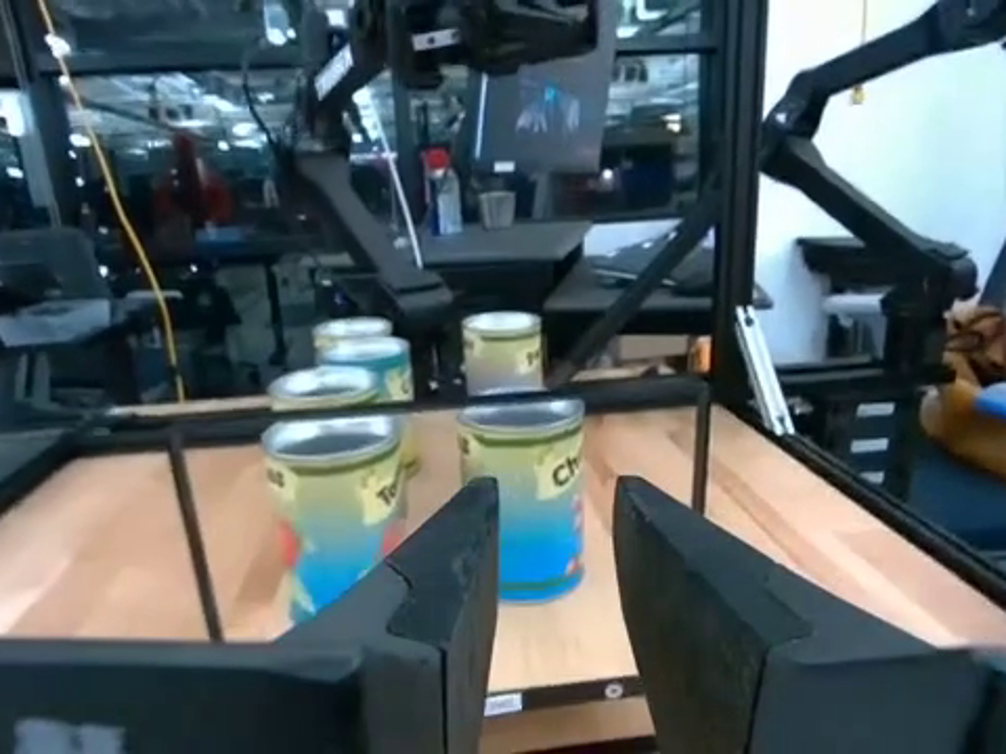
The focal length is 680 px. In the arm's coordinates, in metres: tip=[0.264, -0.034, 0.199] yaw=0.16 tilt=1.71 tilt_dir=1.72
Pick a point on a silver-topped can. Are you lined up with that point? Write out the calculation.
Silver-topped can: pixel (332, 457)
Spot straight below the gripper: below the image
Error right in the image ≈ -0.083 m
Error up in the image ≈ 0.189 m
Image right, in the arm's axes = (cos(yaw), sin(yaw)) = (cos(0.16), sin(0.16)) = (0.987, 0.159)
Image up, in the arm's axes = (-sin(yaw), cos(yaw)) = (-0.159, 0.987)
Move = error right · image right + error up · image up = -0.083 · (0.987, 0.159) + 0.189 · (-0.159, 0.987) = (-0.112, 0.173) m
New position = tip + move = (0.264, -0.034) + (-0.112, 0.173) = (0.152, 0.139) m
Length of the move = √((-0.112)² + 0.173²) = 0.206 m
Lined up (within 0.02 m)? 0.206 ≥ 0.02, so no
